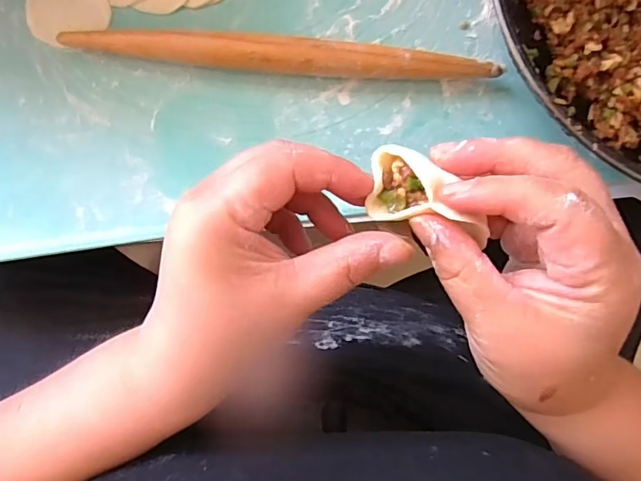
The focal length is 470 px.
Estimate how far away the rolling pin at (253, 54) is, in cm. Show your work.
Edges: (55, 37), (501, 74)
True size ≈ 33.6 cm
Apparent size = sqrt((501 - 55)^2 + (74 - 37)^2) = 448 px
Depth = focal length * true size / apparent size = 470 * 33.6 / 448 = 35.2 cm
